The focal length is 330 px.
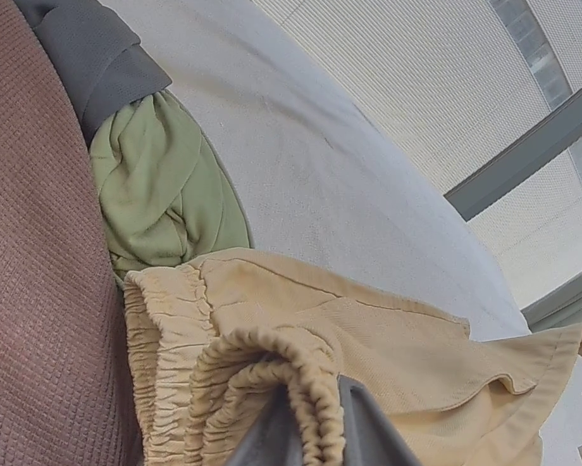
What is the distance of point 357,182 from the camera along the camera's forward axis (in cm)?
49.1

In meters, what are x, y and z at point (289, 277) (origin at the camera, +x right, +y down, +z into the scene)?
(-0.001, 0.028, 0.207)

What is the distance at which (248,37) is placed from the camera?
1.675 feet

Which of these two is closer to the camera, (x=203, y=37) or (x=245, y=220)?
(x=245, y=220)

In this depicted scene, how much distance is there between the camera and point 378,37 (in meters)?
0.975

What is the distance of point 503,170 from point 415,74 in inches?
22.53

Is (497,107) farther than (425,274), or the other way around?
(497,107)

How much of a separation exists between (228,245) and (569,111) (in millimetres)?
1546

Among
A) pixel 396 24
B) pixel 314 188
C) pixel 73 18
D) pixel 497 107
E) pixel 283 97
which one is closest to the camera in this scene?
pixel 73 18

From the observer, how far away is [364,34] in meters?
0.966

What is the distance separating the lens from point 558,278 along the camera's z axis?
5.094ft

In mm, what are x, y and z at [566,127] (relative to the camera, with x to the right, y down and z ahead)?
(1128, -420, 1027)

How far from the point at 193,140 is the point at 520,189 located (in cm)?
152.4

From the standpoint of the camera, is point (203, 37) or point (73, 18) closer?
point (73, 18)

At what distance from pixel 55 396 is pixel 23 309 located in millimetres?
29

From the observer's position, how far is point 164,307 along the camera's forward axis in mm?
118

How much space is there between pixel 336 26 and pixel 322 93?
456 mm

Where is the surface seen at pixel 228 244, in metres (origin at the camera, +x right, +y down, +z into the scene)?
(-0.034, 0.006, 0.177)

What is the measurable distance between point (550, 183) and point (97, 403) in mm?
1712

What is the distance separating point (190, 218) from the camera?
163 mm

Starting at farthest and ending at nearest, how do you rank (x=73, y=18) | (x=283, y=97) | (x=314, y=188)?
(x=283, y=97) → (x=314, y=188) → (x=73, y=18)

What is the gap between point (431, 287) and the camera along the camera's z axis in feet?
1.519

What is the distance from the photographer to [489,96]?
108.7cm
